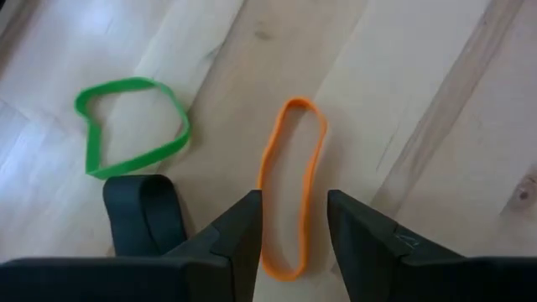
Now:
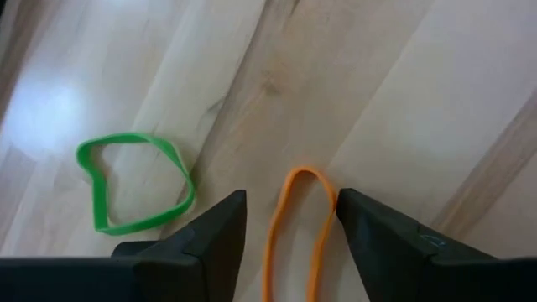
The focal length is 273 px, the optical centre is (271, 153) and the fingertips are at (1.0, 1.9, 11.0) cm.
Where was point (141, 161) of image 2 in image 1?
[139, 105]
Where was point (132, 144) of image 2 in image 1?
[131, 93]
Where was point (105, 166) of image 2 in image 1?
[102, 114]
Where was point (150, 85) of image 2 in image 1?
[154, 41]
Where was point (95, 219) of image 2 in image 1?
[87, 164]
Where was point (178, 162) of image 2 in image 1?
[176, 103]
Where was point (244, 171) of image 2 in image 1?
[238, 107]
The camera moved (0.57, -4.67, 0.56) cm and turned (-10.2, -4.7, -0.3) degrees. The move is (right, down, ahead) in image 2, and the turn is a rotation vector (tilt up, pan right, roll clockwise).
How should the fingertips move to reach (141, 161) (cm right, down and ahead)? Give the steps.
Same point in image 1: (139, 105)
Lens distortion: small
Corrected for the turn = (139, 105) rotated by (10.2, 4.7, 0.3) degrees = (160, 55)
Parallax in y = 55 − 161 = -106 px
Pixels from centre = 55 − 153 = -98 px
Depth = (focal length × move down − pixels from centre × move ahead) / parallax = (273 × (-4.67) − (-98) × 0.56) / (-106) = (-1274.91 − (-54.88)) / (-106) = -1220.03 / (-106) = 11.5 cm
Right of the camera = (x − centre x) × depth / focal length = (141 − 271) × 11.5 / 273 = -5.5 cm
Down from the camera = (y − centre y) × depth / focal length = (161 − 153) × 11.5 / 273 = 0.3 cm
From the fingertips = (right, down, depth) − fingertips = (-5.5, 0.3, 11.5) − (1.0, 1.9, 11.0) = (-6.5, -1.6, 0.5) cm
Between the fingers? no
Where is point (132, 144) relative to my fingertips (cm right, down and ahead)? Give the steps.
Same point in image 1: (131, 93)
Lens distortion: small
Corrected for the turn = (131, 93) rotated by (10.2, 4.7, 0.3) degrees = (152, 42)
Parallax in y = 42 − 144 = -102 px
Pixels from centre = 42 − 153 = -111 px
Depth = (focal length × move down − pixels from centre × move ahead) / parallax = (273 × (-4.67) − (-111) × 0.56) / (-102) = (-1274.91 − (-62.16)) / (-102) = -1212.75 / (-102) = 11.9 cm
Right of the camera = (x − centre x) × depth / focal length = (132 − 271) × 11.9 / 273 = -6.1 cm
Down from the camera = (y − centre y) × depth / focal length = (144 − 153) × 11.9 / 273 = -0.4 cm
From the fingertips = (right, down, depth) − fingertips = (-6.1, -0.4, 11.9) − (1.0, 1.9, 11.0) = (-7.1, -2.3, 0.9) cm
Between the fingers? no
